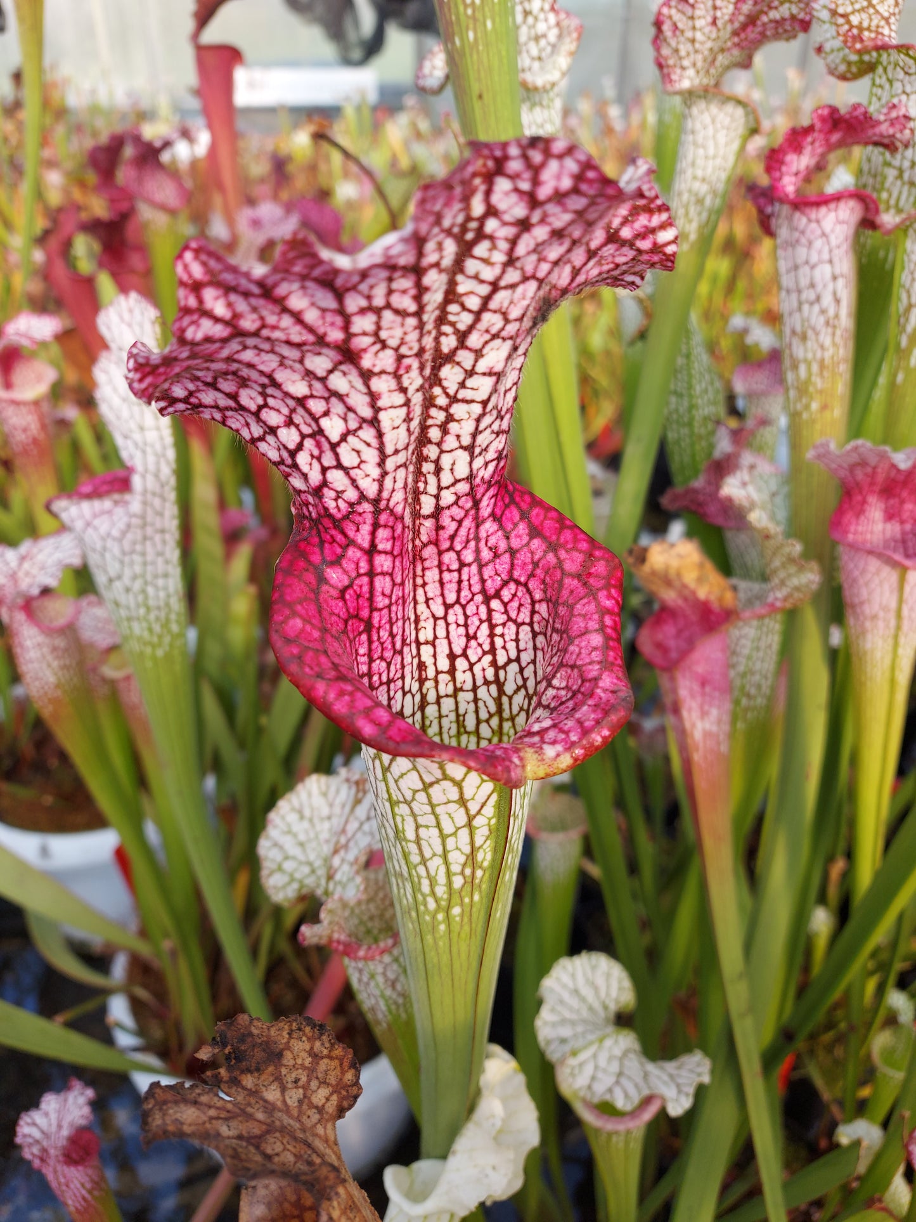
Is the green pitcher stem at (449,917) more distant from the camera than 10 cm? yes
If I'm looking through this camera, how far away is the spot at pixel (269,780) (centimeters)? 47.1 cm
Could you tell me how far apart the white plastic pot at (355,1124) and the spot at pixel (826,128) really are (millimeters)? 395 mm
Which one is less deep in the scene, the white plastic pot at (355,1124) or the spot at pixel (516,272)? the spot at pixel (516,272)
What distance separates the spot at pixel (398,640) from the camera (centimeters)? 23.9 cm
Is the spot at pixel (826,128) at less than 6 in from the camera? no
